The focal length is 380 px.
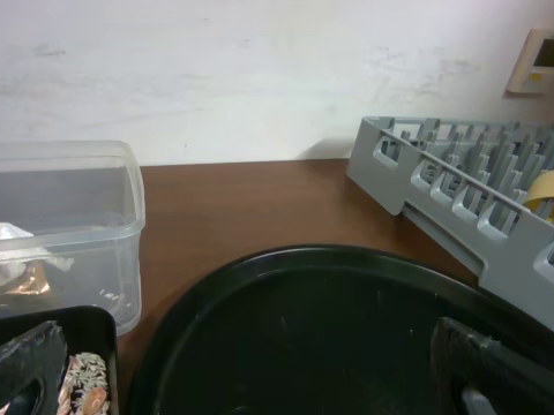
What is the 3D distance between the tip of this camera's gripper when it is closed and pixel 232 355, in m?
0.221

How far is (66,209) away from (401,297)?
37.5 centimetres

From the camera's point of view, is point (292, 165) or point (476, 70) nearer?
point (292, 165)

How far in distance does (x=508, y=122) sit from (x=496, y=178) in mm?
170

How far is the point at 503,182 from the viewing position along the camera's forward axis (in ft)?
1.872

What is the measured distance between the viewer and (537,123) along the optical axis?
73.9 centimetres

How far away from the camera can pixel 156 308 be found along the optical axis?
1.102 ft

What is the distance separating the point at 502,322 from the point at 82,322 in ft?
1.235

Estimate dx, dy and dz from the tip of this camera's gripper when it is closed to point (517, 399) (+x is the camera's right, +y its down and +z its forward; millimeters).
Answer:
(50, 0, -26)

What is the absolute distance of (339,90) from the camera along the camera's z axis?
2.212 feet

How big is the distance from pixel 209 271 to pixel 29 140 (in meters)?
0.353

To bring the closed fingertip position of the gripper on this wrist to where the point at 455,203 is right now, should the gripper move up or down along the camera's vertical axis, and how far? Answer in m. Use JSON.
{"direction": "up", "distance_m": 0.039}

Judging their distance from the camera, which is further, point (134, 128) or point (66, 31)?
point (134, 128)

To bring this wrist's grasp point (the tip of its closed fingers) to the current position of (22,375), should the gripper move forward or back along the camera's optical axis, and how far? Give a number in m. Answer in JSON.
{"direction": "back", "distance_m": 0.021}

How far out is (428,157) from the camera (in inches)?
19.44

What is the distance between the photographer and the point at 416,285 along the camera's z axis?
1.349 feet

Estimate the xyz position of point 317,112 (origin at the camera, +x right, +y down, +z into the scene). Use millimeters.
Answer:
(72, -171, 679)

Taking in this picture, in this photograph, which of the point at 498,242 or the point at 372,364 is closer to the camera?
the point at 372,364

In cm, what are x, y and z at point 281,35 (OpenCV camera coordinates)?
(0.6, -26.9, 58.4)

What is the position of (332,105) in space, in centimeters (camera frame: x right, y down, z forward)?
(10.0, -18.4, 68.4)

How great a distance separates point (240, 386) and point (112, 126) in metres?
0.438

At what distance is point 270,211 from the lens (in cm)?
52.2

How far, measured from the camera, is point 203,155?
63.2 centimetres

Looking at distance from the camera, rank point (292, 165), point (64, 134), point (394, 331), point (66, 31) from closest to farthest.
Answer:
point (394, 331) < point (66, 31) < point (64, 134) < point (292, 165)

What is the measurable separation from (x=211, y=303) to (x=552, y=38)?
886 mm

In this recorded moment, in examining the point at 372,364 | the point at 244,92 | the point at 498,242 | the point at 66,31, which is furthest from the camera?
the point at 244,92

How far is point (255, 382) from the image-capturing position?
280 mm
